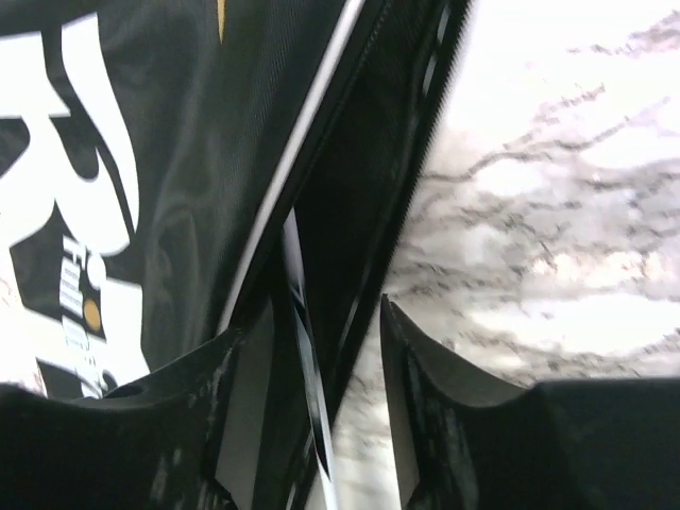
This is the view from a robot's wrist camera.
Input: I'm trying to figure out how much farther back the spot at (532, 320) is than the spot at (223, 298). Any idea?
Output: ~2.2cm
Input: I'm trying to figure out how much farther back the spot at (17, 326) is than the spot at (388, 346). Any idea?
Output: ~10.8cm
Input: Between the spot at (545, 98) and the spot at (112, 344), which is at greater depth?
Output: The spot at (112, 344)
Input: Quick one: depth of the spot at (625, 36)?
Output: ~12.5cm
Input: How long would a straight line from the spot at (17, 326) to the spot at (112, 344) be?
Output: ~8.9cm
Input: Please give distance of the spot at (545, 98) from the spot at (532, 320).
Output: ~8.2cm
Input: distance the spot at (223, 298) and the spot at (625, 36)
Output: ~15.0cm
